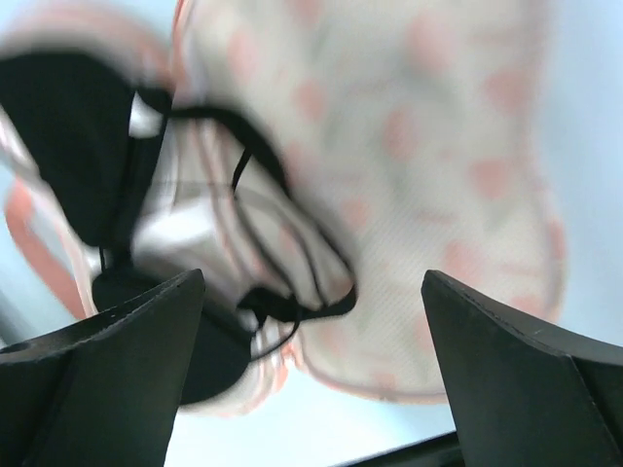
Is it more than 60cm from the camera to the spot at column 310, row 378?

no

